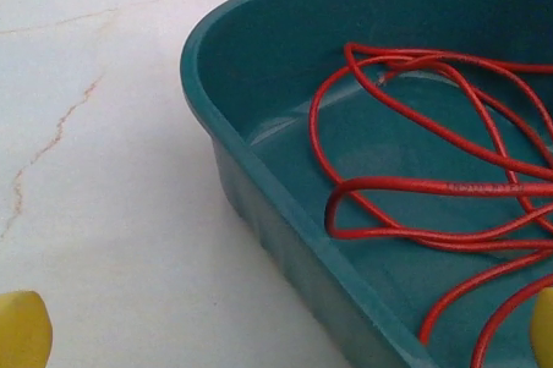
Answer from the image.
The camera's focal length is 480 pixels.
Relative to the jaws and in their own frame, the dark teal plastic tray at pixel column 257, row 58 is 0.01 m left, 0.02 m up and 0.12 m forward.
